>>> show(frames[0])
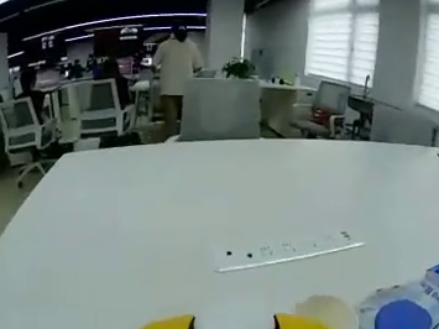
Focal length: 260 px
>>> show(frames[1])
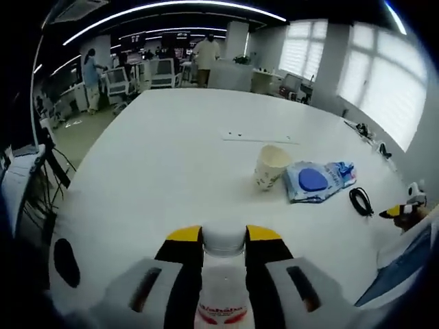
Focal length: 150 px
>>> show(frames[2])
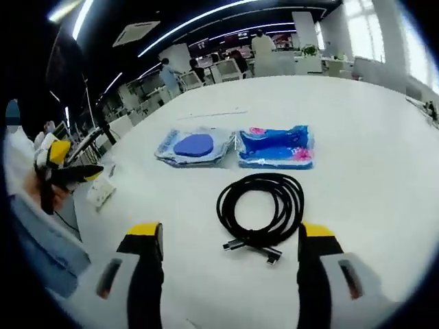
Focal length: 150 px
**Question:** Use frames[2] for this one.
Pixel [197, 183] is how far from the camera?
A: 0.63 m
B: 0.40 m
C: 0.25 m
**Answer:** C: 0.25 m

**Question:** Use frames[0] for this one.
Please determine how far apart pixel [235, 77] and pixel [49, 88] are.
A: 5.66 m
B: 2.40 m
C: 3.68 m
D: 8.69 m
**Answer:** B: 2.40 m

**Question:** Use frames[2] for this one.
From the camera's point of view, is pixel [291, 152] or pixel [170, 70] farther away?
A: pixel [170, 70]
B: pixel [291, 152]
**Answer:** A: pixel [170, 70]

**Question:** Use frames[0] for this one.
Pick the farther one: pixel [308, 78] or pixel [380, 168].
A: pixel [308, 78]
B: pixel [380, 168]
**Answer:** A: pixel [308, 78]

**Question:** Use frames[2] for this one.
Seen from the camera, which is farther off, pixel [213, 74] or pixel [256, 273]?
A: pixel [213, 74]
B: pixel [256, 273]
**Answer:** A: pixel [213, 74]

